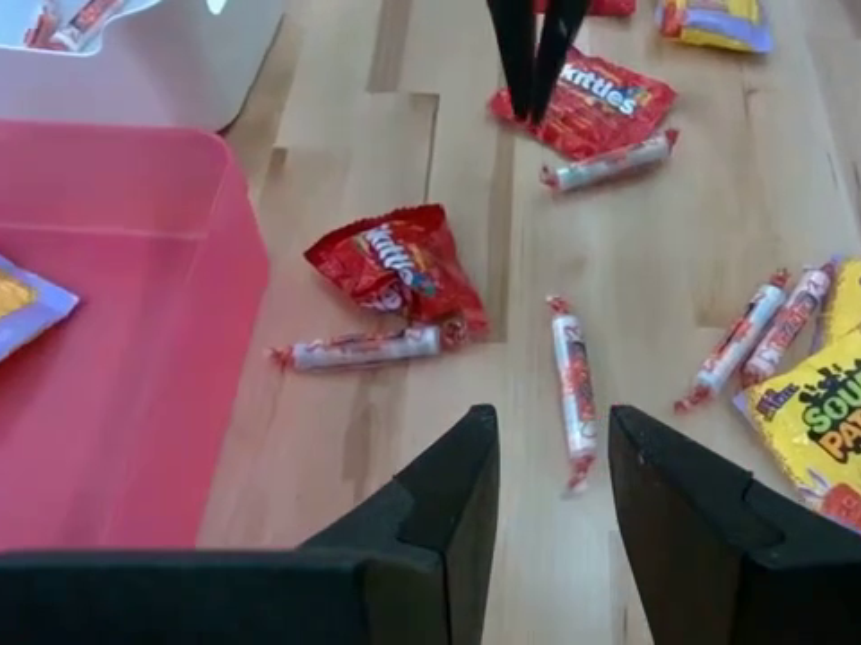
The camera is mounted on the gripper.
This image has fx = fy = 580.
> If I'm the end effector, what's the offset to the white bin located at x=164, y=72 from my fingertips, in centimeters? Reply in plain English.
Expressed in the hand's own frame, the displacement to the white bin located at x=164, y=72 is 17.1 centimeters left, 7.6 centimeters up and 20.0 centimeters forward.
> how far is the hand from the red candy packet located at x=610, y=106 at the finger tips
(Unit: centimeters) Reply in plain English.
From the fingertips, the distance to the red candy packet located at x=610, y=106 comes to 26.2 centimeters.
> Is it a move to the right to line the TCP up with the pink basket located at x=72, y=447? Write 1 for yes and 0 for no.
0
